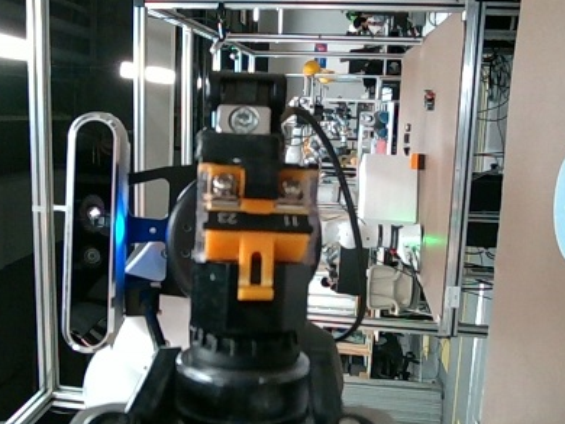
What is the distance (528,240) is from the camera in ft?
3.594

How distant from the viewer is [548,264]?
3.225 ft

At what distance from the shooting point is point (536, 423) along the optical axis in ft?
3.296

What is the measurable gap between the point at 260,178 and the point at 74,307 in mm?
189

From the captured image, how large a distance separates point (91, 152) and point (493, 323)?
122.6cm

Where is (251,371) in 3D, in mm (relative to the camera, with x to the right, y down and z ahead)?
(-7, 38, 137)

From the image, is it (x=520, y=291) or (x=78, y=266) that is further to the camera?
(x=520, y=291)

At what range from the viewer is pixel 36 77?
135.1 cm

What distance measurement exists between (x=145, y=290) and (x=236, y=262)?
18.2 cm

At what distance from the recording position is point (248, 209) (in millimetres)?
134

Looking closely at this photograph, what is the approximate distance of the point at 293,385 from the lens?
13.9 centimetres

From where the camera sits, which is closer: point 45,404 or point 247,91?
point 247,91

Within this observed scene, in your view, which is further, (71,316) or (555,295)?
(555,295)

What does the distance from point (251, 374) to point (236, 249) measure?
1.18 inches

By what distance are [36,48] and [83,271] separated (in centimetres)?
123.5

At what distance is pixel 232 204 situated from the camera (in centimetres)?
13.4

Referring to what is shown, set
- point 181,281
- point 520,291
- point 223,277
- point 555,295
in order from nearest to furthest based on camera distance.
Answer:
point 223,277 < point 181,281 < point 555,295 < point 520,291

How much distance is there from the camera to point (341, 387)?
142 mm

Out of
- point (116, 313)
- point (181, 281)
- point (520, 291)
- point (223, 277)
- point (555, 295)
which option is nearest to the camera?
point (223, 277)

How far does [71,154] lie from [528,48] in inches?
44.15

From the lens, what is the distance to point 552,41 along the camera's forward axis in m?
1.012

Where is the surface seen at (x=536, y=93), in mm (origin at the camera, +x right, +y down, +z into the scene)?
(503, -235, 1090)

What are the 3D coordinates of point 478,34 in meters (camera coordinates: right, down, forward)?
(0.607, -0.552, 1.697)
